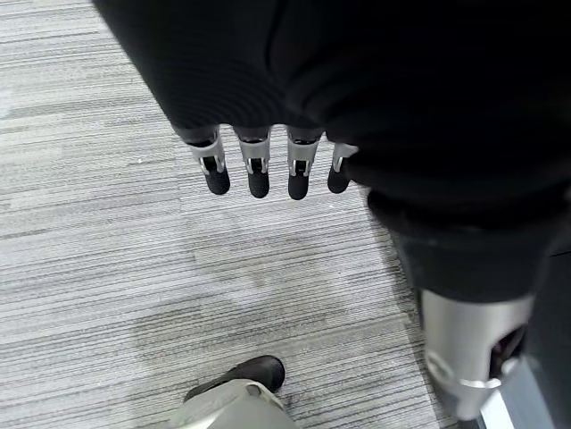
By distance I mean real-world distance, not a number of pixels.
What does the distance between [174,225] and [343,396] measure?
0.49 meters

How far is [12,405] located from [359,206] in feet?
2.52

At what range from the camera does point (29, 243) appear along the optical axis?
575 millimetres

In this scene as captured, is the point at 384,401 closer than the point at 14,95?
Yes

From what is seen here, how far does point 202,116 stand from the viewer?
0.258 feet

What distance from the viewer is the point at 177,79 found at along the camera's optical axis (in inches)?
2.44

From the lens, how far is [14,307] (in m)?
0.53

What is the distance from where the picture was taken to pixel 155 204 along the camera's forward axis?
0.63m

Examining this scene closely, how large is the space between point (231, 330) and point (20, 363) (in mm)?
376

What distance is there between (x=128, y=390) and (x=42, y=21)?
1.03 metres

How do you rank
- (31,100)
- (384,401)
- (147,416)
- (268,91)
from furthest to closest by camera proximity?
(31,100), (384,401), (147,416), (268,91)

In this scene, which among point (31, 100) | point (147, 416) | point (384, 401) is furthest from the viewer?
point (31, 100)

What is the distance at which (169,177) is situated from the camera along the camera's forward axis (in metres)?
0.65

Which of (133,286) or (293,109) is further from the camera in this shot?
(133,286)

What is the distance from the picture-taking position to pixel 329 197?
2.195 ft

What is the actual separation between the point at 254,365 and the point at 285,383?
0.07m

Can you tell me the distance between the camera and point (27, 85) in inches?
28.11

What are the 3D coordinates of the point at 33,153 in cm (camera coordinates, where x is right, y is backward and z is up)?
(-59.6, -64.7, 17.9)

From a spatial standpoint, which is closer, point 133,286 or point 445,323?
point 445,323

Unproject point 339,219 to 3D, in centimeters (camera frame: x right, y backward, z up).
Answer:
(11.5, -65.2, 2.6)

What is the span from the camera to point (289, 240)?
62.2 centimetres

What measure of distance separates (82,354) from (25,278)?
19.7cm

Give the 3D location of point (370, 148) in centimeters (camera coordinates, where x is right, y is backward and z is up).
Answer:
(1.6, -5.6, 1.6)
